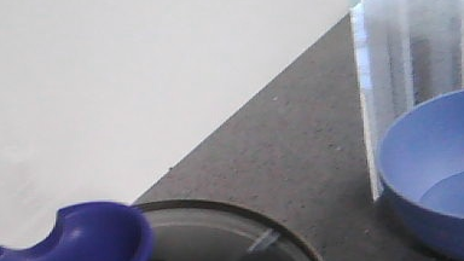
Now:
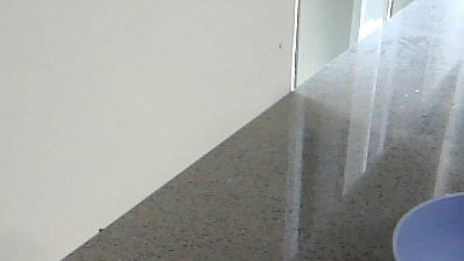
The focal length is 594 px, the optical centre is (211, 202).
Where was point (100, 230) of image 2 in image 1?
[170, 168]
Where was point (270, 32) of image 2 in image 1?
out of view
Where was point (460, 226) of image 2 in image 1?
[457, 122]
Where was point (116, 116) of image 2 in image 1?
[165, 73]
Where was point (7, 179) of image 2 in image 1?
[82, 139]
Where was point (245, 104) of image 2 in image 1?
[297, 36]
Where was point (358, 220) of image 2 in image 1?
hidden
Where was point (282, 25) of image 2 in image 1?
out of view
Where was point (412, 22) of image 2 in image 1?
out of view
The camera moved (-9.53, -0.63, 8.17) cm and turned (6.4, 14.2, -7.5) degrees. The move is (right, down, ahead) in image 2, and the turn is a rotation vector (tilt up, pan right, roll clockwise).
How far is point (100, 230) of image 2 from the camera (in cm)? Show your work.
Match in image 1: (170, 168)
Lens distortion: small
Corrected for the turn = (170, 168) rotated by (-6.4, -14.2, 7.5) degrees = (17, 219)
Parallax in x = 17 − 100 = -83 px
Pixels from centre = 17 − 211 = -194 px
Depth = (focal length × move right − pixels from centre × move ahead) ÷ parallax = (594 × (-9.53) − (-194) × 8.17) ÷ (-83) = (-5660.82 − (-1584.98)) ÷ (-83) = -4075.84 ÷ (-83) = 49.1 cm
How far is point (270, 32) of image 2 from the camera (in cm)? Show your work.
Match in image 1: out of view, so can't triangulate
Depth by eye ≈ 65.3 cm
